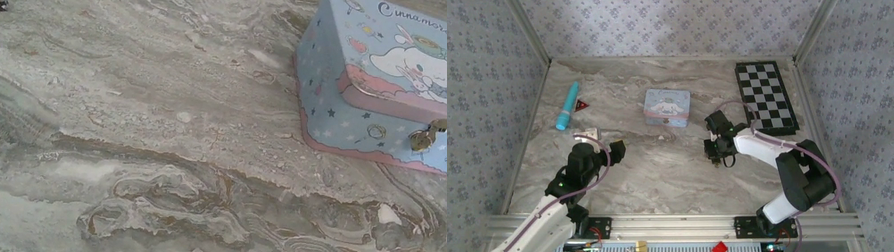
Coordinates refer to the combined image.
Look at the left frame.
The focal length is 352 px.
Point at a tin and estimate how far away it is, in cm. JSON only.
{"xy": [399, 83], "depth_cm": 25.3}
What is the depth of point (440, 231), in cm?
28.9
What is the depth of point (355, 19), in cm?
28.1
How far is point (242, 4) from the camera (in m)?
0.376
